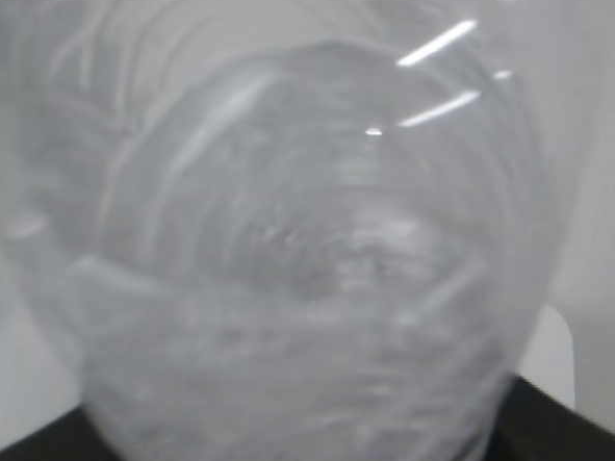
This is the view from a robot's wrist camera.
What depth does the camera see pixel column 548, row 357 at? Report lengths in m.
0.449 m

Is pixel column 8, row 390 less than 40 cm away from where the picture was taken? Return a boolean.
True

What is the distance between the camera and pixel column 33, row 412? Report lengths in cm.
26.7 cm

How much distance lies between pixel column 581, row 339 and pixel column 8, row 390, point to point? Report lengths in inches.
17.6 in

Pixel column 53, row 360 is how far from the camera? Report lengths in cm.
28.5 cm

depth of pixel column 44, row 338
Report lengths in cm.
28.9 cm

